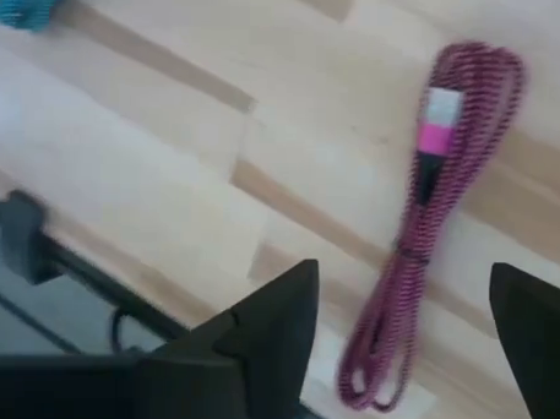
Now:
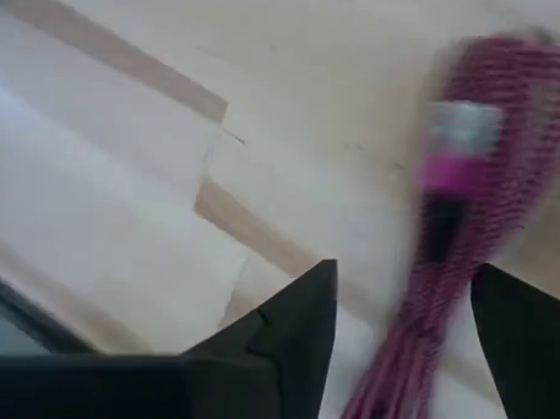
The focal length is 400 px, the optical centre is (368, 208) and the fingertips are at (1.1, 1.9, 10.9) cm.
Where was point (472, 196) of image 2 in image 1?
[447, 154]
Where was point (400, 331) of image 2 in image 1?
[395, 268]
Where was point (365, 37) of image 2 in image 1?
[360, 52]
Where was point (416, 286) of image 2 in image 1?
[408, 226]
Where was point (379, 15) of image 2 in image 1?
[370, 37]
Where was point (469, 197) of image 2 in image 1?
[446, 155]
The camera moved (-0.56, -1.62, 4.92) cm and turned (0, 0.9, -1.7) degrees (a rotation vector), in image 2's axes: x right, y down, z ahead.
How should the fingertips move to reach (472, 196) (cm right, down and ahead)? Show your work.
Match in image 1: (447, 154)
Lens distortion: small
Without the rotation = (447, 154) rotated by (0, -0.9, 1.7) degrees = (442, 156)
Disparity in y = 156 - 196 = -40 px
Pixels from centre = 156 - 208 = -52 px
Depth = (focal length * move down - pixels from centre * move ahead) / disparity = (400 * (-1.62) - (-52) * 4.92) / (-40) = (-648 - (-255.84)) / (-40) = -392.16 / (-40) = 9.8 cm
Right of the camera = (x - centre x) * depth / focal length = (472 - 368) * 9.8 / 400 = 2.5 cm
Down from the camera = (y - centre y) * depth / focal length = (196 - 208) * 9.8 / 400 = -0.3 cm
Offset = (right, down, depth) - fingertips = (2.5, -0.3, 9.8) - (1.1, 1.9, 10.9) = (1.4, -2.2, -1.1) cm
Would closing now pinch that exact spot? no
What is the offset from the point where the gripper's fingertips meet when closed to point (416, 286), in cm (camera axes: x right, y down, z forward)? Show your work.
Match in image 1: (408, 226)
Lens distortion: small
Without the rotation = (408, 226) rotated by (0, -0.9, 1.7) degrees = (401, 227)
Disparity in y = 227 - 286 = -59 px
Pixels from centre = 227 - 208 = 19 px
Depth = (focal length * move down - pixels from centre * move ahead) / disparity = (400 * (-1.62) - 19 * 4.92) / (-59) = (-648 - 93.48) / (-59) = -741.48 / (-59) = 12.6 cm
Right of the camera = (x - centre x) * depth / focal length = (416 - 368) * 12.6 / 400 = 1.5 cm
Down from the camera = (y - centre y) * depth / focal length = (286 - 208) * 12.6 / 400 = 2.5 cm
Offset = (right, down, depth) - fingertips = (1.5, 2.5, 12.6) - (1.1, 1.9, 10.9) = (0.4, 0.6, 1.7) cm
Would closing now pinch that exact spot? maybe
